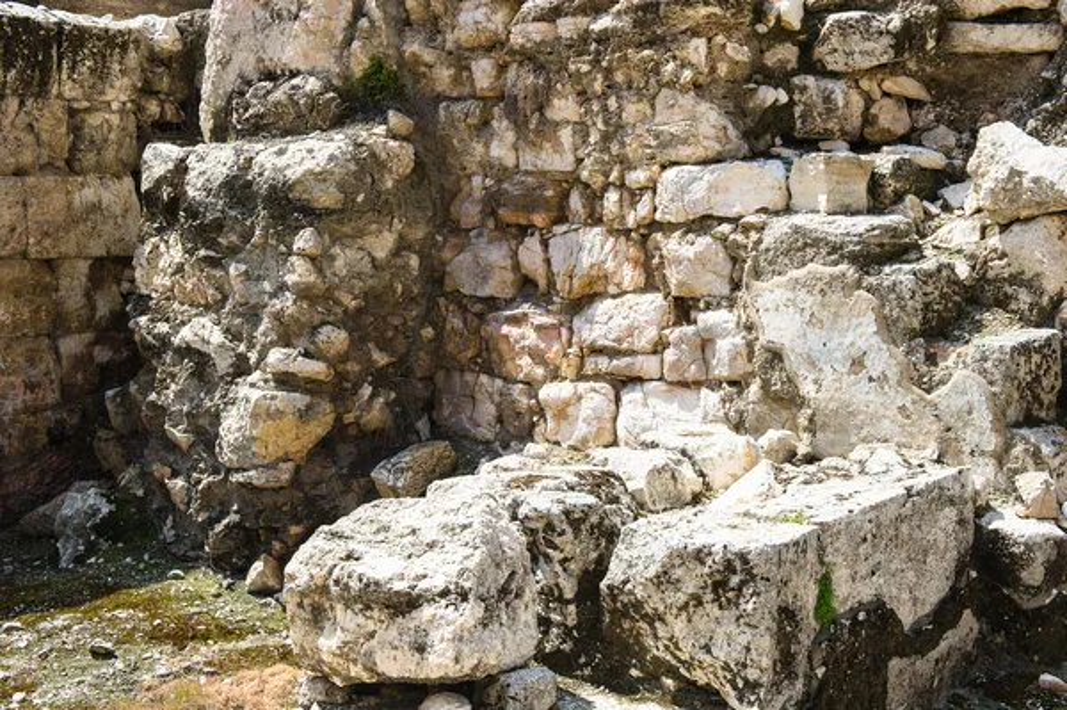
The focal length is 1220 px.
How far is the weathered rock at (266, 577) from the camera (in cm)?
612.9
